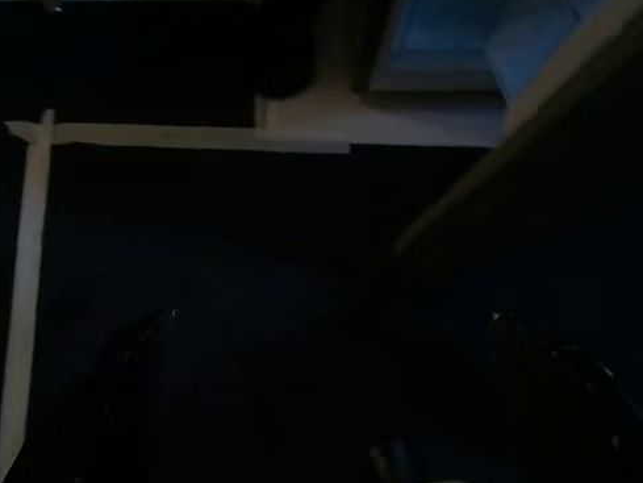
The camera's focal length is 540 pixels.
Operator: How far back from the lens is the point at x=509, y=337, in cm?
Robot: The camera sees the point at x=509, y=337 at a depth of 10.3 cm.
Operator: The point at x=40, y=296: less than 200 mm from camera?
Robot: No.
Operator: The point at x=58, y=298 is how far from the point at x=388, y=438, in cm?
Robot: The direct distance between the point at x=388, y=438 and the point at x=58, y=298 works out to 31.9 cm.
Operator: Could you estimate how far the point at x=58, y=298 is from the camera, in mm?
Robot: The distance between the lens and the point at x=58, y=298 is 467 mm.
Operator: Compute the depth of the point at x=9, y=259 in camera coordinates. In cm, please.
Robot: Measured from the camera, the point at x=9, y=259 is 46.9 cm away.
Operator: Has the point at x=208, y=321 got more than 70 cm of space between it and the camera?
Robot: No.
